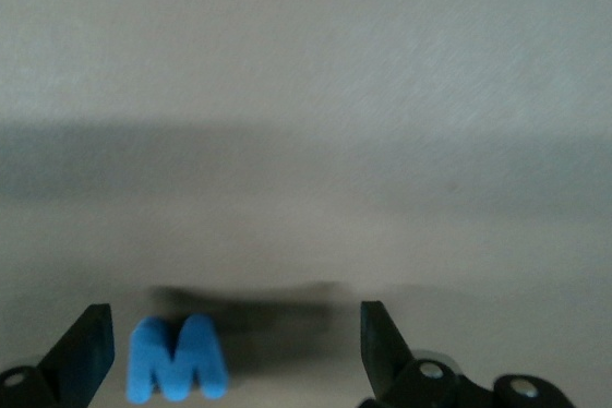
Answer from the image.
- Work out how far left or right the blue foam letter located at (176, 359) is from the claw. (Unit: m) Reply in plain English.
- Taken left-right from the claw, the blue foam letter located at (176, 359) is located 0.024 meters left.
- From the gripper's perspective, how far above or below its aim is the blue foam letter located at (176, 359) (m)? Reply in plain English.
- The up/down move of the end effector in its own frame that lines it up with the blue foam letter located at (176, 359) is 0.020 meters down.
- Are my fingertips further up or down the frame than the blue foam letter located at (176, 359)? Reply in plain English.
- In the frame, the fingertips appear further up.
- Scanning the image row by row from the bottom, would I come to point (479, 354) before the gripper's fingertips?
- Yes.
